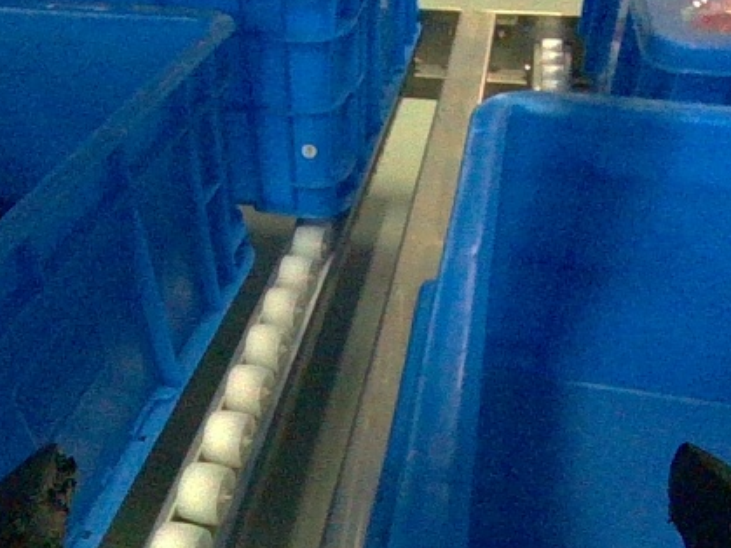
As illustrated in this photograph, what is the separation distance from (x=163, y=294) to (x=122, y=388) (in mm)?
56

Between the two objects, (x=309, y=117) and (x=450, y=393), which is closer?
(x=450, y=393)

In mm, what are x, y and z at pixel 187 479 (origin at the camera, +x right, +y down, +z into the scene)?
(-93, 107, 360)

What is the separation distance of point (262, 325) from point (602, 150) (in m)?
0.237

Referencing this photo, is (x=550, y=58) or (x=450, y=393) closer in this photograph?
(x=450, y=393)

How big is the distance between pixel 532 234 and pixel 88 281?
0.667 feet

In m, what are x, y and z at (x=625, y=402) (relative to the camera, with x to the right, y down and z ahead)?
(0.135, 0.067, 0.376)

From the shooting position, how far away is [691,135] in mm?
304

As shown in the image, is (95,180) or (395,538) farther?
(95,180)

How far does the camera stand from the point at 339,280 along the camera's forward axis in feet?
1.816

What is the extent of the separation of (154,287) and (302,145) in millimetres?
191

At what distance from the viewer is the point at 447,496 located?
0.523 feet

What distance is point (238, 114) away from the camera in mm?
489

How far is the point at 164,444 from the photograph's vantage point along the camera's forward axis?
393 millimetres

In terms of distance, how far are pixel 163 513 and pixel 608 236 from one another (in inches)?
10.16

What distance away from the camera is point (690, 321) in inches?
13.99

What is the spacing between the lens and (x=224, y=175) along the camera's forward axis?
42.5 cm

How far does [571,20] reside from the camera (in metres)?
0.869

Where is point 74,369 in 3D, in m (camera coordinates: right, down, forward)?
(-0.126, 0.041, 0.296)

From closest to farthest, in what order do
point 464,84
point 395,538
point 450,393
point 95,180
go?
point 395,538 → point 450,393 → point 95,180 → point 464,84

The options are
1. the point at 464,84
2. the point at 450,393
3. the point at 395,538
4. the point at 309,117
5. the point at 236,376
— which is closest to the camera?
the point at 395,538

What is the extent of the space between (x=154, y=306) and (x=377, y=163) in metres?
0.359

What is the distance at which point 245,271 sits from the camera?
0.483m
